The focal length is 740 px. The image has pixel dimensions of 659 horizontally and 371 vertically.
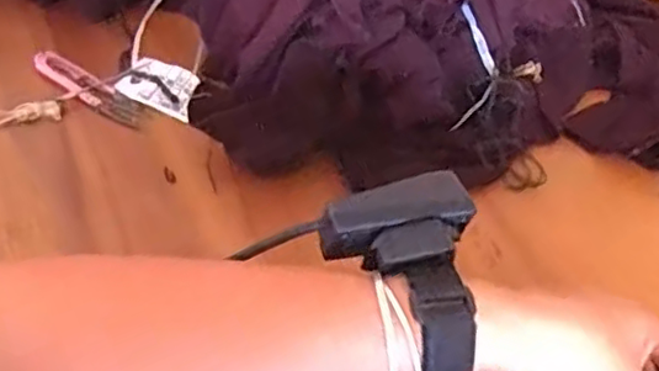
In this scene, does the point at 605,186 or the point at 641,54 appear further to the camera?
the point at 641,54

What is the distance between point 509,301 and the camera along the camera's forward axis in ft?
1.062

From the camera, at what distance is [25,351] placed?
25.9cm

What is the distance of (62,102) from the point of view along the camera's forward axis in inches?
19.42

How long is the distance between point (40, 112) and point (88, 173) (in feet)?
0.194

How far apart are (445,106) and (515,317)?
7.66 inches

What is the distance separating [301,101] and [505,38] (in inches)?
6.31

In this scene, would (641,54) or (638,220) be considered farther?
(641,54)

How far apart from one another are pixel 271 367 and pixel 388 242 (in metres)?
0.072

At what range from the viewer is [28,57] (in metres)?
0.514

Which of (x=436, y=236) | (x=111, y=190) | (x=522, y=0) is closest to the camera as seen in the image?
(x=436, y=236)

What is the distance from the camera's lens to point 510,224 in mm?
475

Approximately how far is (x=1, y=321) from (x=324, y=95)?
0.245 m

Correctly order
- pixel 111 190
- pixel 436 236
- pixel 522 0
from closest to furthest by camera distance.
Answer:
pixel 436 236 → pixel 111 190 → pixel 522 0

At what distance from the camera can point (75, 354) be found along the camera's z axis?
0.266 meters

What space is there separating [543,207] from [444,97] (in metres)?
0.097

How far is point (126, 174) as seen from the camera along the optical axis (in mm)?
470

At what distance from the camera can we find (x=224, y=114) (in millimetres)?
474

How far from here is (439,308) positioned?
30.8cm

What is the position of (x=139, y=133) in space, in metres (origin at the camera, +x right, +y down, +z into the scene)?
(-0.124, -0.035, 0.488)

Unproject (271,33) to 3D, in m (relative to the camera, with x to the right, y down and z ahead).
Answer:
(-0.035, -0.093, 0.444)

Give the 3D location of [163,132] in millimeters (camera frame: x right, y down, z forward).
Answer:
(-109, -36, 488)
